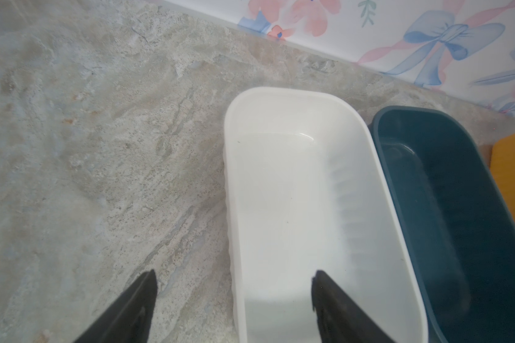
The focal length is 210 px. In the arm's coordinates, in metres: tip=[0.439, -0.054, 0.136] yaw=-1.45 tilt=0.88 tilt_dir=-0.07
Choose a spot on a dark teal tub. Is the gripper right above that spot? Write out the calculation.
Dark teal tub: at (472, 264)
Where the gripper would land: (205, 268)
Offset right in the image ≈ 0.306 m
Offset up in the image ≈ -0.001 m
Image right, in the arm's axes = (cos(yaw), sin(yaw)) = (cos(-1.45), sin(-1.45)) = (0.121, -0.993)
Image up, in the arm's axes = (-sin(yaw), cos(yaw)) = (0.993, 0.121)
Move = offset right · image right + offset up · image up = 0.306 · (0.121, -0.993) + (-0.001) · (0.993, 0.121) = (0.036, -0.304) m
New position = tip + move = (0.439, -0.054) + (0.036, -0.304) = (0.475, -0.358) m
Length of the move = √(0.036² + (-0.304)²) = 0.306 m
Lined up (within 0.02 m)? 0.306 ≥ 0.02, so no
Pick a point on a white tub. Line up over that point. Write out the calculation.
White tub: at (313, 213)
Where the gripper would land: (205, 268)
Offset right in the image ≈ 0.124 m
Offset up in the image ≈ 0.052 m
Image right, in the arm's axes = (cos(yaw), sin(yaw)) = (cos(-1.45), sin(-1.45)) = (0.121, -0.993)
Image up, in the arm's axes = (-sin(yaw), cos(yaw)) = (0.993, 0.121)
Move = offset right · image right + offset up · image up = 0.124 · (0.121, -0.993) + 0.052 · (0.993, 0.121) = (0.067, -0.117) m
New position = tip + move = (0.439, -0.054) + (0.067, -0.117) = (0.506, -0.171) m
Length of the move = √(0.067² + (-0.117)²) = 0.135 m
Lined up already (within 0.02 m)? 0.135 ≥ 0.02, so no
